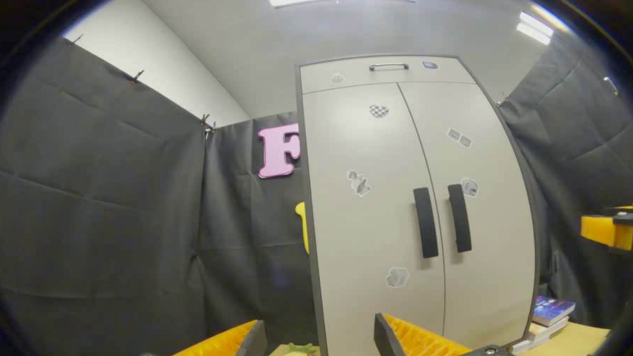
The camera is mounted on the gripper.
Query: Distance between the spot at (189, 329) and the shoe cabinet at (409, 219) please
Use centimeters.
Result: 109 centimeters
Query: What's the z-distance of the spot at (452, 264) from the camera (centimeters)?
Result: 37 centimeters
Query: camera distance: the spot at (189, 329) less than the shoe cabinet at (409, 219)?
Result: nope
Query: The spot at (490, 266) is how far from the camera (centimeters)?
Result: 34 centimeters
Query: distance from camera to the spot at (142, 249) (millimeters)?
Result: 669 millimeters
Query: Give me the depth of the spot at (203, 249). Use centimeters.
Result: 103 centimeters
